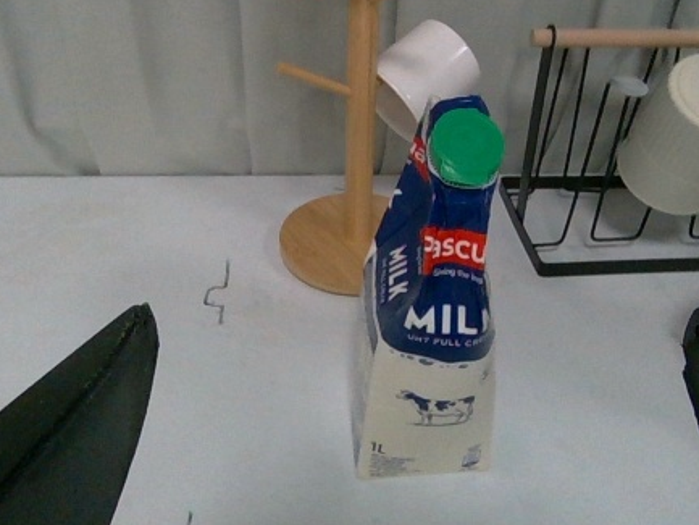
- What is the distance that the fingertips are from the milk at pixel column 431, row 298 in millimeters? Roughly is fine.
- around 173 mm
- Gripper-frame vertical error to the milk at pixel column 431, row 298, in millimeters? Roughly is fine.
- 110 mm down
